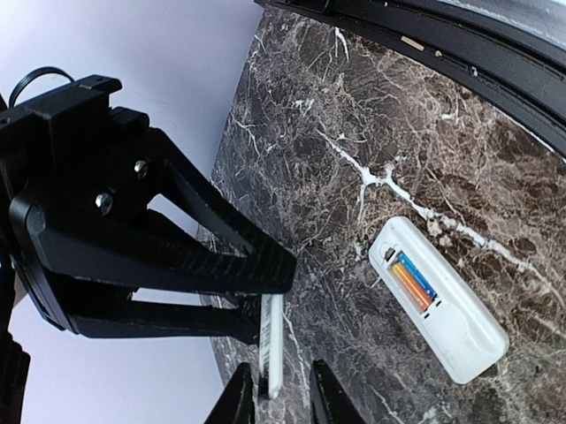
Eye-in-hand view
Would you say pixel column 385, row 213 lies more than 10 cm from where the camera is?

yes

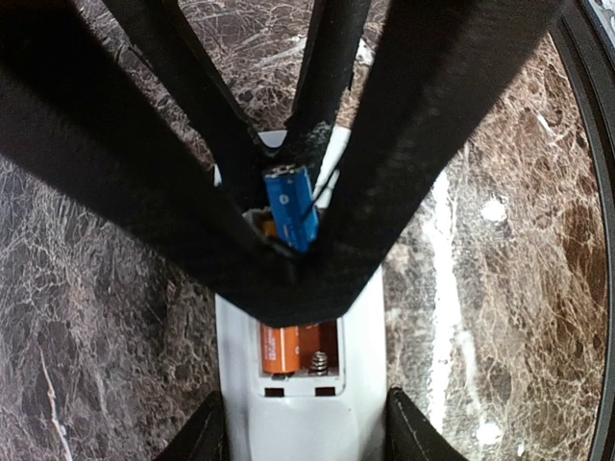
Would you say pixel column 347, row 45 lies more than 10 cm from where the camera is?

no

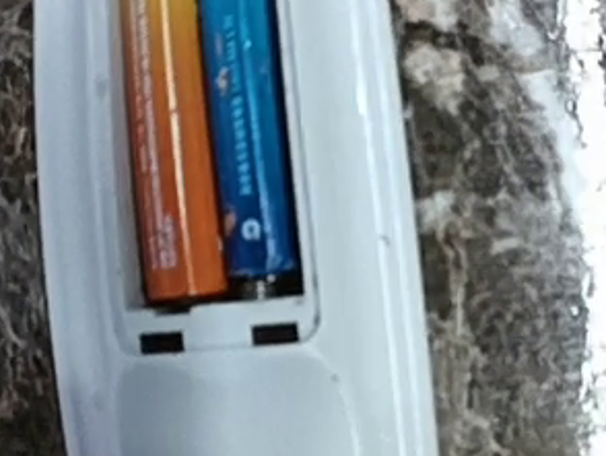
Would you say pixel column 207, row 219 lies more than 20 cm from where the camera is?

no

